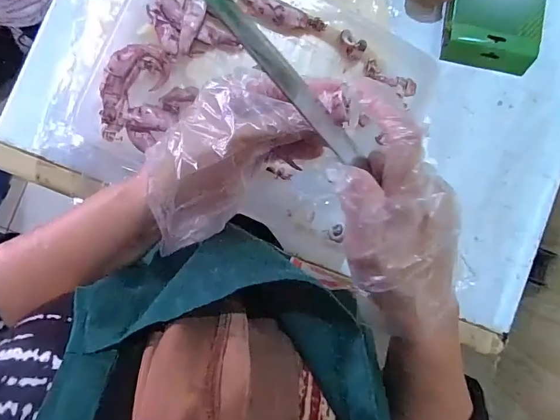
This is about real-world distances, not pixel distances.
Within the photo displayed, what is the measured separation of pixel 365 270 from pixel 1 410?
0.641ft

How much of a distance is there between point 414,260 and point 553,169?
36.7cm

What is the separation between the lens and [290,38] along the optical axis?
15.00 inches

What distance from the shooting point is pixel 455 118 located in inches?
18.51

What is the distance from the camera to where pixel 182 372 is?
182 millimetres

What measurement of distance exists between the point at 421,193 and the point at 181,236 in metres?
0.150

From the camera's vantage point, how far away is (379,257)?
0.241 metres

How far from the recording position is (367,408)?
0.220m

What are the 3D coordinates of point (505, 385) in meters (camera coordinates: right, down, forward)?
(0.302, 0.230, 0.543)

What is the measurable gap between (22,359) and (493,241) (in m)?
0.490

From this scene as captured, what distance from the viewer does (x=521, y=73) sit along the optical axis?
470mm

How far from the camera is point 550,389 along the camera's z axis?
1.602 ft

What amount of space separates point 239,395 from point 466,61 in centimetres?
46.1

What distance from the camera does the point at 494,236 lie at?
494 mm

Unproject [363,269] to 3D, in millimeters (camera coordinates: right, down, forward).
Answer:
(53, 35, 248)

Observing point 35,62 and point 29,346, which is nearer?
point 29,346

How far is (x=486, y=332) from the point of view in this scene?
50.0 cm

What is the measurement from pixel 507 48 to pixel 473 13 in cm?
6.1

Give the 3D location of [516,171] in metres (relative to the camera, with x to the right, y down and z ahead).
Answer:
(0.299, -0.051, 0.486)

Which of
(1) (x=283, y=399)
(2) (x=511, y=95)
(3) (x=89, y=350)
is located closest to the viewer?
(3) (x=89, y=350)

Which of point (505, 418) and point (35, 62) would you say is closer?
point (35, 62)

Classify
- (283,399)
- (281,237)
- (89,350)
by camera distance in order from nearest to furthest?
(89,350), (283,399), (281,237)

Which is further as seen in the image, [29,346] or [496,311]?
[496,311]
